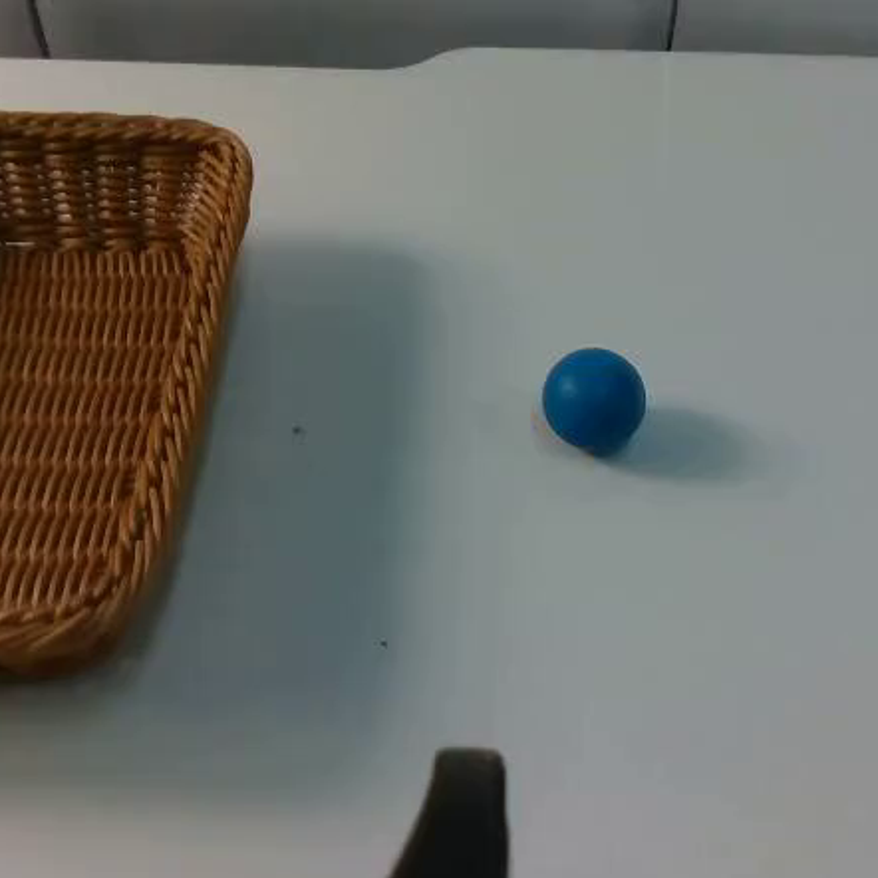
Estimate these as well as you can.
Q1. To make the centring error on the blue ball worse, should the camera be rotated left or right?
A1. left

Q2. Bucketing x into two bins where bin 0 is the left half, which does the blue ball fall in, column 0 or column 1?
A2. column 1

